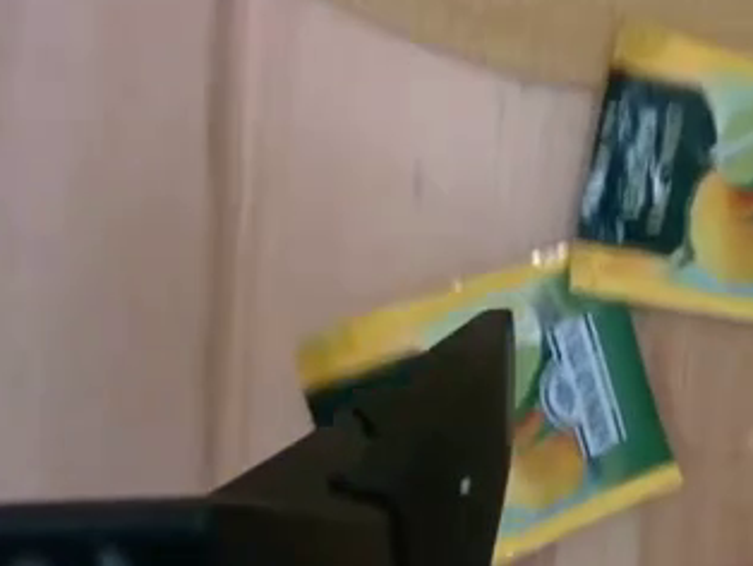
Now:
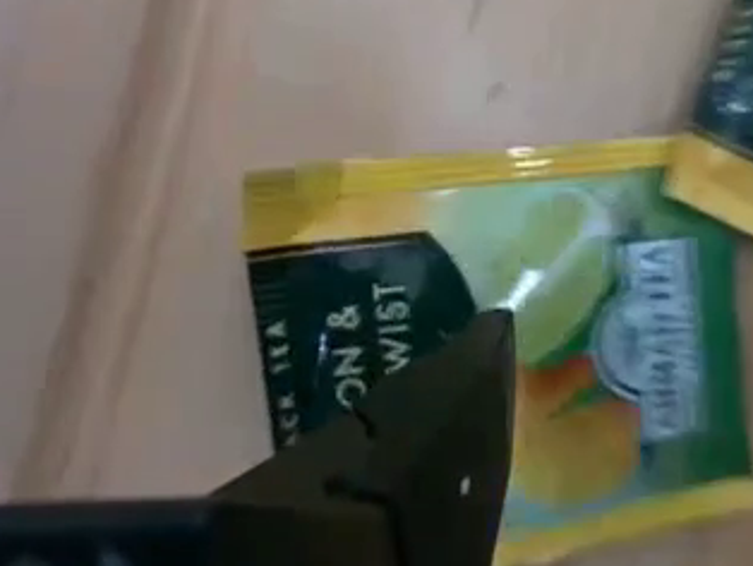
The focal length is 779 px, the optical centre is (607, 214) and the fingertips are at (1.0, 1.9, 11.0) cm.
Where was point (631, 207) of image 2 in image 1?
[550, 303]
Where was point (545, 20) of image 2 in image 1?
[463, 190]
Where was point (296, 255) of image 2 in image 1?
[334, 383]
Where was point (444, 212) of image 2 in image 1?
[422, 332]
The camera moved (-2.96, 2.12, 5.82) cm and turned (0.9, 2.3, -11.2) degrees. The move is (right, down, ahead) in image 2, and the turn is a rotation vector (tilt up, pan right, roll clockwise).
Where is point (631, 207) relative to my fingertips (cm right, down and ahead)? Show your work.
Match in image 1: (550, 303)
Lens distortion: small
Corrected for the turn = (550, 303) rotated by (-0.9, -2.3, 11.2) degrees = (501, 300)
Shift in x = 501 - 631 = -130 px
Pixels from centre = 501 - 607 = -106 px
Depth = (focal length × move right - pixels from centre × move ahead) / shift = (779 × (-2.96) - (-106) × 5.82) / (-130) = (-2305.84 - (-616.92)) / (-130) = -1688.92 / (-130) = 13.0 cm
Right of the camera = (x - centre x) × depth / focal length = (631 - 607) × 13.0 / 779 = 0.4 cm
Down from the camera = (y - centre y) × depth / focal length = (207 - 214) × 13.0 / 779 = -0.1 cm
From the fingertips = (right, down, depth) - fingertips = (0.4, -0.1, 13.0) - (1.0, 1.9, 11.0) = (-0.6, -2.0, 2.0) cm
Is that point where the fingertips would close? no
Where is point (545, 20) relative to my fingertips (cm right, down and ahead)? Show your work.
Match in image 1: (463, 190)
Lens distortion: small
Corrected for the turn = (463, 190) rotated by (-0.9, -2.3, 11.2) degrees = (437, 171)
Shift in y = 171 - 20 = 151 px
Pixels from centre = 171 - 214 = -43 px
Depth = (focal length × move down - pixels from centre × move ahead) / shift = (779 × 2.12 - (-43) × 5.82) / 151 = (1651.48 - (-250.26)) / 151 = 1901.74 / 151 = 12.6 cm
Right of the camera = (x - centre x) × depth / focal length = (545 - 607) × 12.6 / 779 = -1.0 cm
Down from the camera = (y - centre y) × depth / focal length = (20 - 214) × 12.6 / 779 = -3.1 cm
From the fingertips = (right, down, depth) - fingertips = (-1.0, -3.1, 12.6) - (1.0, 1.9, 11.0) = (-2.0, -5.0, 1.6) cm
Is that point where the fingertips would close? no
